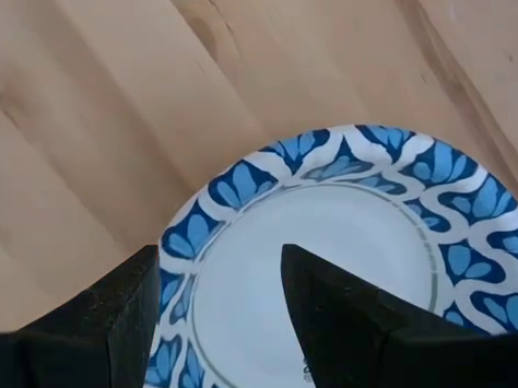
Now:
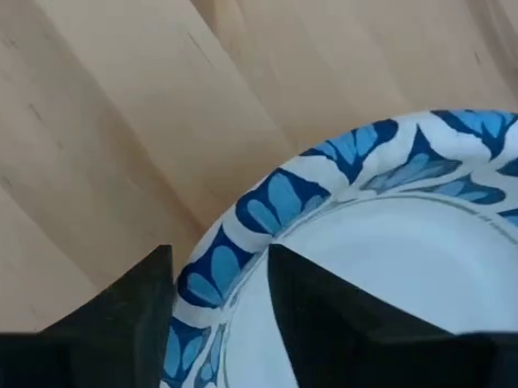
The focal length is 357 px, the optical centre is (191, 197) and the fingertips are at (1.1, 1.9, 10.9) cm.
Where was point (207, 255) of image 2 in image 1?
[184, 220]
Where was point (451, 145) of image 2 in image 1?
[365, 152]
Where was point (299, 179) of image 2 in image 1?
[256, 169]
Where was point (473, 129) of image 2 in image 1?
[382, 141]
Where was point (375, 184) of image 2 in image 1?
[313, 175]
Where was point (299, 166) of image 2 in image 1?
[257, 159]
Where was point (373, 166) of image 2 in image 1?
[310, 162]
